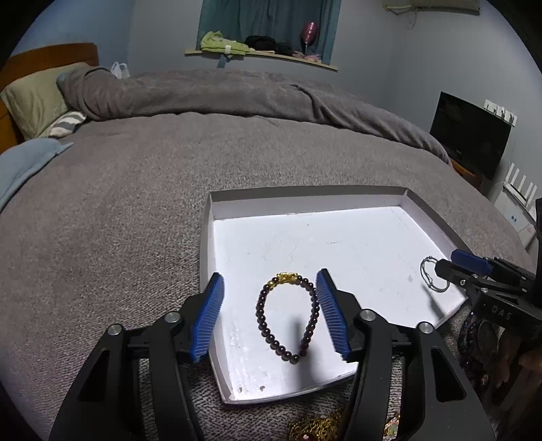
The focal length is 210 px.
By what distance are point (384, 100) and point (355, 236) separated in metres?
2.679

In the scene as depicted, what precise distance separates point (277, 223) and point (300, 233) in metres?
0.028

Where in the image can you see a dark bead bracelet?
[263, 319]

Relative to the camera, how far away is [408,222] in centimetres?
26.1

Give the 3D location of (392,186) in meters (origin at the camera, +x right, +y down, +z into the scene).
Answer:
(0.180, -0.056, 0.270)

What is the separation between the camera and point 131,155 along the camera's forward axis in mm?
334

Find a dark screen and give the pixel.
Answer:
(471, 136)

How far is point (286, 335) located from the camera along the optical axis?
13.7 centimetres

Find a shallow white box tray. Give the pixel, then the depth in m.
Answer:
(339, 244), 0.217 m

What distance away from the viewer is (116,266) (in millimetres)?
157

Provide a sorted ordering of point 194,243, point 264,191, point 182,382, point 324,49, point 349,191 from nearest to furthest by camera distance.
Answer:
point 182,382, point 194,243, point 264,191, point 349,191, point 324,49

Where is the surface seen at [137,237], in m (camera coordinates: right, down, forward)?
(-0.142, 0.014, 0.189)

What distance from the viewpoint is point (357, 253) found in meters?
0.209

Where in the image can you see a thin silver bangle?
(423, 272)

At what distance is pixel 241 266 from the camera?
0.599 ft

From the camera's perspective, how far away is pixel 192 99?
1.917 ft

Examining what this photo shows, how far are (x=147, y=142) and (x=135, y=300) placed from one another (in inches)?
15.47

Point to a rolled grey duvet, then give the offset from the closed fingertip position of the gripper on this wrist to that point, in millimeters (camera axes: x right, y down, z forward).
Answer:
(237, 92), offset (-114, -486, 473)

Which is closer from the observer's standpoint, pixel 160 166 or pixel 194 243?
pixel 194 243

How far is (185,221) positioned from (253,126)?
16.21 inches

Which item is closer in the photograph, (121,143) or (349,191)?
(349,191)

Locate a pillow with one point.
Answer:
(37,98)

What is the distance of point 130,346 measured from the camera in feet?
0.192
